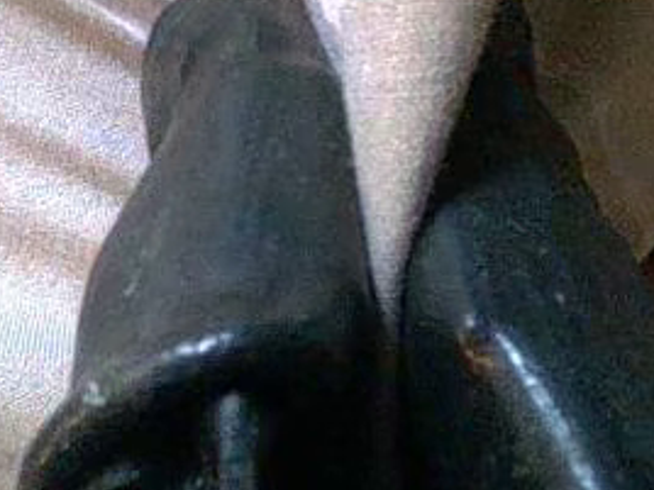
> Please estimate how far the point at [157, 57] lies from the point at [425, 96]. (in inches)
1.1 inches
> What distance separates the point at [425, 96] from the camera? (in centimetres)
6.0 centimetres
